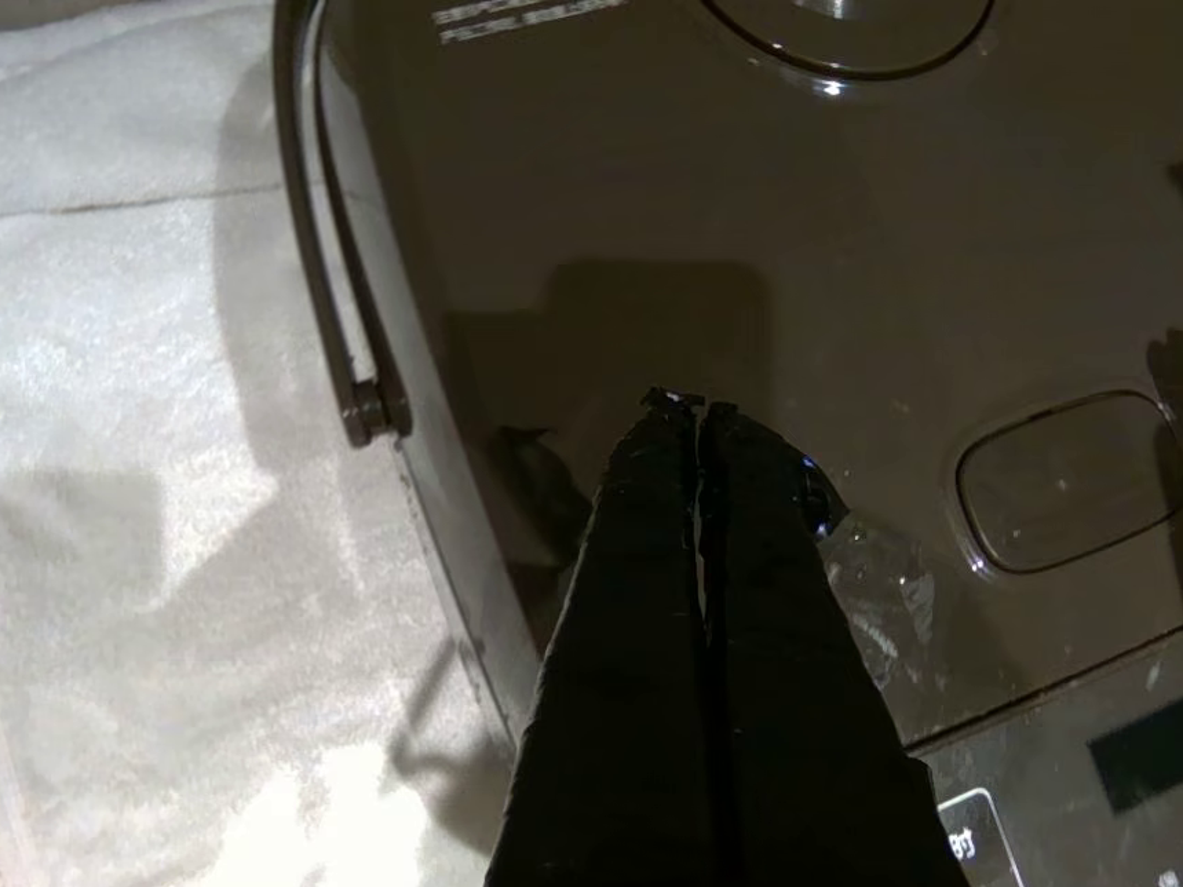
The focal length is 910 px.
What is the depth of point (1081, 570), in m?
0.19
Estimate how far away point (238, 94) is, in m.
0.41
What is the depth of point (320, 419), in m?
0.39
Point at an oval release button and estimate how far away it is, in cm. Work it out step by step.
Position in the image: (1070, 479)
Edges: (1045, 412), (1100, 549)
Size in pixels = √((1100 − 1045)² + (549 − 412)²) = 148 px
Physical size ≈ 3.1 cm
Distance from the camera = focal length × physical size / size in pixels = 910 × 3.1 / 148 = 19.1 cm
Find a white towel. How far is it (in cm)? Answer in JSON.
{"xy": [219, 721], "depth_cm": 36.0}
